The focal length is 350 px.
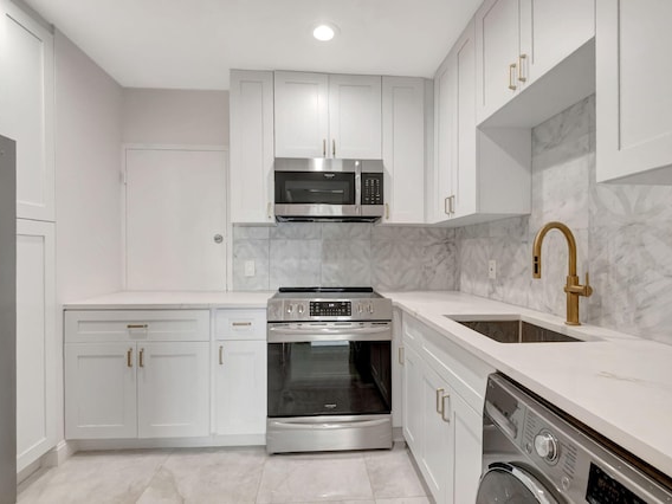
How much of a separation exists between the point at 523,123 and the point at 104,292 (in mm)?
2789

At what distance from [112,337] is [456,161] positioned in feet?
7.43

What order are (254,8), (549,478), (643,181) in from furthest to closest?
(254,8) → (643,181) → (549,478)

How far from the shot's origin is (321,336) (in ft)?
6.89

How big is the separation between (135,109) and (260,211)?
4.40ft

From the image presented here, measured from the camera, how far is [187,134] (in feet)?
8.91

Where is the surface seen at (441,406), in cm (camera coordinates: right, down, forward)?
(43, 63, 145)

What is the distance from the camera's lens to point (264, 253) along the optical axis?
2699 millimetres

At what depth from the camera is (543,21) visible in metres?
1.26

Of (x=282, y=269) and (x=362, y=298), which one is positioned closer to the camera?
(x=362, y=298)

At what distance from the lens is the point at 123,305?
2.05m

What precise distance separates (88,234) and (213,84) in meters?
1.38

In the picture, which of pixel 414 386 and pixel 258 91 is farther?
pixel 258 91

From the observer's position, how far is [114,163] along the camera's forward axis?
2.57 m

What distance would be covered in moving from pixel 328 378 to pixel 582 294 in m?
1.38

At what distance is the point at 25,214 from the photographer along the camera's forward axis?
1.72m

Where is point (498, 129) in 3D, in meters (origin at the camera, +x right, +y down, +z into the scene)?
(0.84, -0.63, 1.83)

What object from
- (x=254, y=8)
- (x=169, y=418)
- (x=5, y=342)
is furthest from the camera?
(x=169, y=418)

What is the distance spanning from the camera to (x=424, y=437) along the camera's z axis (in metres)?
1.72

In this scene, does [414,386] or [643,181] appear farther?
[414,386]

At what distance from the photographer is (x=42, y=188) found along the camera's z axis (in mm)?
1851

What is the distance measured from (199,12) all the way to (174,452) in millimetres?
2483

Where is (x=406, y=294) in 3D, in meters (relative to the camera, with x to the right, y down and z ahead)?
(0.50, 0.30, 2.53)
